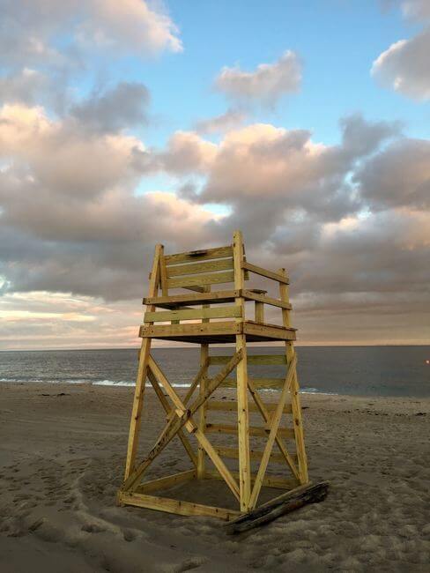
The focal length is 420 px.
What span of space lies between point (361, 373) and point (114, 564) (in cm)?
7760

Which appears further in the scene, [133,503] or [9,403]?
[9,403]

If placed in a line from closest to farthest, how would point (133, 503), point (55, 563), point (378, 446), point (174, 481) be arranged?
point (55, 563) < point (133, 503) < point (174, 481) < point (378, 446)

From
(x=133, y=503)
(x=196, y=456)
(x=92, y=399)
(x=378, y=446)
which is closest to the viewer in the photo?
(x=133, y=503)

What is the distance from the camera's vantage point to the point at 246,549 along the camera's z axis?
14.4 ft

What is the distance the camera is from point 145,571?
3.93 metres

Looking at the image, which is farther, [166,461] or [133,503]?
[166,461]

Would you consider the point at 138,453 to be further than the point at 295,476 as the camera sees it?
Yes

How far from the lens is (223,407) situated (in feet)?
24.0

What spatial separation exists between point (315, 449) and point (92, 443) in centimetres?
540

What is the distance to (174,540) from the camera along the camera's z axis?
15.1 feet

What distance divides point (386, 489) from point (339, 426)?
921 cm

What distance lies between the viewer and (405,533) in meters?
4.77

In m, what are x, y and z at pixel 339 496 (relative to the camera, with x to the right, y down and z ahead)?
(1.83, 3.09, 6.19)

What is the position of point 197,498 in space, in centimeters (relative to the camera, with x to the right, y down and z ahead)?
(-26, 322, 638)

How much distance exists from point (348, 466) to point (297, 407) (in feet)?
8.04

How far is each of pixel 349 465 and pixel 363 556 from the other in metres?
4.22

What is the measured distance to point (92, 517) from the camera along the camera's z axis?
529 cm

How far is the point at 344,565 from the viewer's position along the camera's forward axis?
4035 millimetres

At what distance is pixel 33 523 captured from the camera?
205 inches

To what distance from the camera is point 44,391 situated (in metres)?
29.1

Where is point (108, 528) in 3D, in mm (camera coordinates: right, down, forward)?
(-1242, 2830, 4922)

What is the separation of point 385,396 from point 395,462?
3452cm
